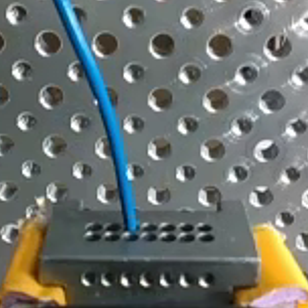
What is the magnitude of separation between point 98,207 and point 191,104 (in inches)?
2.26

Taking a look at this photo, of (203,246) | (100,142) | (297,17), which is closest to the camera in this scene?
(203,246)

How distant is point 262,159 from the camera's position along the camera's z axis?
0.766ft

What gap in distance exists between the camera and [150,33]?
0.692ft

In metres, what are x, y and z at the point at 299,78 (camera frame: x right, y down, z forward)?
(0.052, -0.027, 0.221)

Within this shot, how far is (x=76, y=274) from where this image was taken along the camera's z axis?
0.113 meters

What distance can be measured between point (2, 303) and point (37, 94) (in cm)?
12.1

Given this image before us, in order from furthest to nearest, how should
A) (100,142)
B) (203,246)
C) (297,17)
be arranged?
(100,142) → (297,17) → (203,246)

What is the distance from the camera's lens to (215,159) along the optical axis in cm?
23.3

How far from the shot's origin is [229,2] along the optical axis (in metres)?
0.206

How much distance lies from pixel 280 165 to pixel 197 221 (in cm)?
11.8

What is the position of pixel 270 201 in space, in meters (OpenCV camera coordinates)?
(0.046, 0.019, 0.241)

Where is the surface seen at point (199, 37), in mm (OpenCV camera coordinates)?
(16, -40, 211)

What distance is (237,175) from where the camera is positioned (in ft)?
0.783

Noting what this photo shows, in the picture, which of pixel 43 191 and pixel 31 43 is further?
pixel 43 191

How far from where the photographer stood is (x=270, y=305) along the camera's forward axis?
0.114 m

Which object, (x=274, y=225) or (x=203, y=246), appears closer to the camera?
(x=203, y=246)

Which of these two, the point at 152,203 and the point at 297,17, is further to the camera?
the point at 152,203

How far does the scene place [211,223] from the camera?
122 mm

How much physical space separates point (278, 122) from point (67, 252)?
5.15 inches

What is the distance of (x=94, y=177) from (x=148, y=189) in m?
0.022

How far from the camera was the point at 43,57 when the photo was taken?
0.215m
